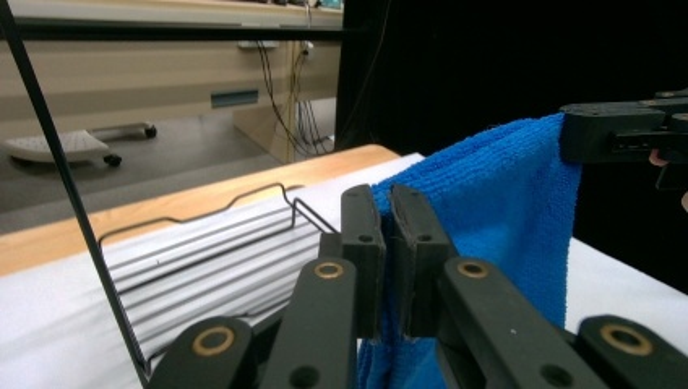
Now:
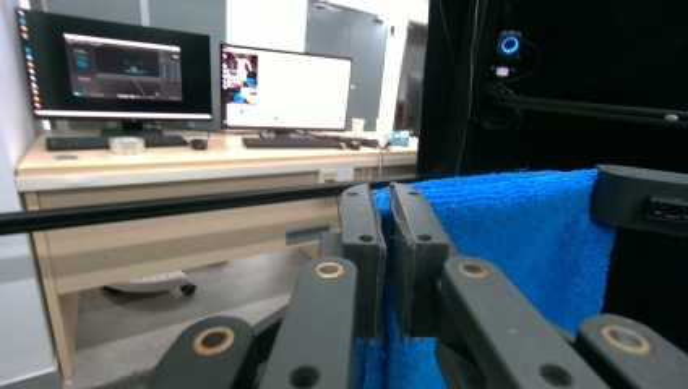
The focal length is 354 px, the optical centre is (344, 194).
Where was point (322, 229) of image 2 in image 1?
[251, 93]
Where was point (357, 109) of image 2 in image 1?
out of view
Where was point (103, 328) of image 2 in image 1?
[18, 195]
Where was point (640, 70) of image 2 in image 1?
out of view
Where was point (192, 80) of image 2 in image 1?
out of view
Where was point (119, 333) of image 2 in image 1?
[38, 199]
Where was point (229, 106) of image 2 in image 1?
out of view
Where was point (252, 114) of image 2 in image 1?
out of view
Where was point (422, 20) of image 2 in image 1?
out of view
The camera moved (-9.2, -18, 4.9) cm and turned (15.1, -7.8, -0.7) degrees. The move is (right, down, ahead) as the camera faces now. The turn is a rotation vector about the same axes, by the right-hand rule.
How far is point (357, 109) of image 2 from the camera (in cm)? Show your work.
In image 1: out of view, so can't triangulate
Estimated depth ≈ 479.8 cm
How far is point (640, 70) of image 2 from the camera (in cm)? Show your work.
In image 1: out of view, so can't triangulate
Estimated depth ≈ 98.8 cm
